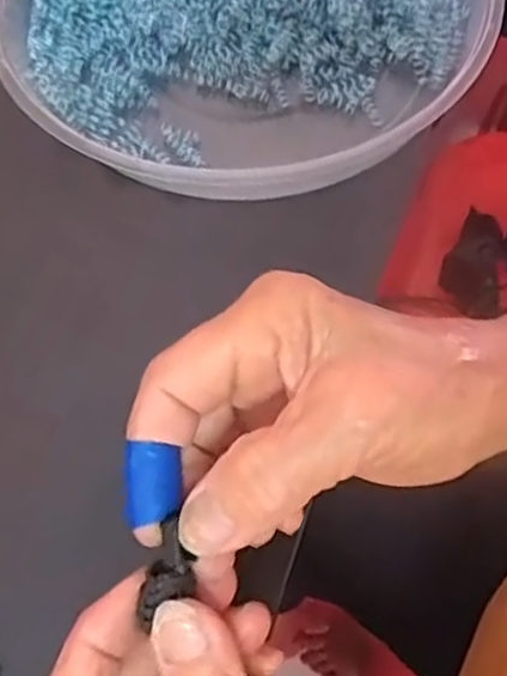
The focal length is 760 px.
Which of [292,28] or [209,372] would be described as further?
[292,28]

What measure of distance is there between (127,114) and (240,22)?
74mm

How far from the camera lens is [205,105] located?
365 millimetres

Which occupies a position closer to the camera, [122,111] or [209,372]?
[209,372]

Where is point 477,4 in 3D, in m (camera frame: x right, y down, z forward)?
(0.105, -0.157, 0.349)

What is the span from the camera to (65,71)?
36.5 cm

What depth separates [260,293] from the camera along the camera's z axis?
0.716ft

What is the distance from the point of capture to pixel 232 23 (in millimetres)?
371

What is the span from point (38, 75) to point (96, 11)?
5.0 centimetres

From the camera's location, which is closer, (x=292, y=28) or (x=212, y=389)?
(x=212, y=389)

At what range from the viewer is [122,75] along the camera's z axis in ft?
1.201

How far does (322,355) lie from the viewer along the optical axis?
0.215 metres

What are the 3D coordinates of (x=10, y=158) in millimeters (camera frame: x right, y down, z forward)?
(-123, -92, 392)

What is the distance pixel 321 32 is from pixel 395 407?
23.2cm

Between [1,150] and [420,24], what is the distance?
217 millimetres

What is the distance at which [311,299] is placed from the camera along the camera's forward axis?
21.9 cm

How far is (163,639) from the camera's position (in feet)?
0.710

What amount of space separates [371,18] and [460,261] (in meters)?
0.254

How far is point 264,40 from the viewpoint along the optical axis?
1.209ft

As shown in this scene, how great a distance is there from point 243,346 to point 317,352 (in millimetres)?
21

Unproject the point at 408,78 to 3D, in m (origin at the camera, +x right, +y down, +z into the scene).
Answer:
(0.075, -0.126, 0.362)
